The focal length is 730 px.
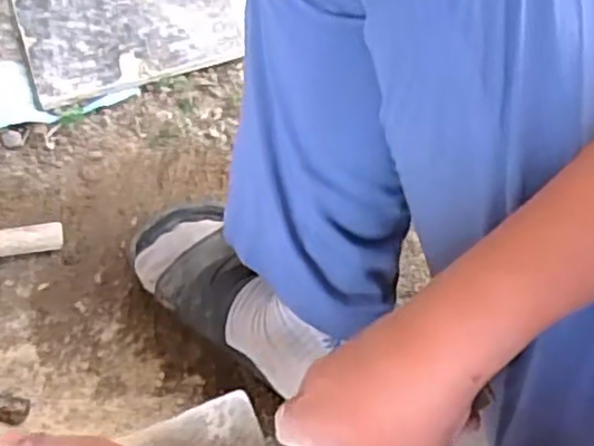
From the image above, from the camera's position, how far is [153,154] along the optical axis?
2.492 ft

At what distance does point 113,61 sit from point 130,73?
0.96 inches

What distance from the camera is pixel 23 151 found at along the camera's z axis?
0.744 meters

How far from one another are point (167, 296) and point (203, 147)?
18.2 cm

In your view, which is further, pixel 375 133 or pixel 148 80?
pixel 148 80

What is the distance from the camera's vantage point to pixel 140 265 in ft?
2.231

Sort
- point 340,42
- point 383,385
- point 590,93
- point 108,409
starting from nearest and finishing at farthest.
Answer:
1. point 383,385
2. point 590,93
3. point 340,42
4. point 108,409

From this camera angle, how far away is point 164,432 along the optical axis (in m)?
0.503

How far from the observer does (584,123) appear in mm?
417

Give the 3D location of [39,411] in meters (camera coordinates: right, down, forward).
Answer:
(-0.226, 0.166, 0.633)

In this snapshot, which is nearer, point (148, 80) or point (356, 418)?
point (356, 418)

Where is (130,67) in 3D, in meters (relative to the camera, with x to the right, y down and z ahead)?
(-0.179, -0.168, 0.772)

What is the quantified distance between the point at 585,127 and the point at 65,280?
18.91 inches

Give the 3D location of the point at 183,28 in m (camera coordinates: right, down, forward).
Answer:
(-0.126, -0.215, 0.794)

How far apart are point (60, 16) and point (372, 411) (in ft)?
1.981

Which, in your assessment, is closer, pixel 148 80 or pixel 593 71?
pixel 593 71

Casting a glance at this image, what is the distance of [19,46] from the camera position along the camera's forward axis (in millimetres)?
777

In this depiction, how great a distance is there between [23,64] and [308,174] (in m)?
0.428

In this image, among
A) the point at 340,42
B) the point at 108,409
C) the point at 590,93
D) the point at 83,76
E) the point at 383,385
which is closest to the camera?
the point at 383,385

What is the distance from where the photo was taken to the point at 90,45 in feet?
2.544

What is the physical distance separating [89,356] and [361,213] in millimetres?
302

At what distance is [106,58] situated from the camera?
772 mm

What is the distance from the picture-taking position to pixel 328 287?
0.545 m
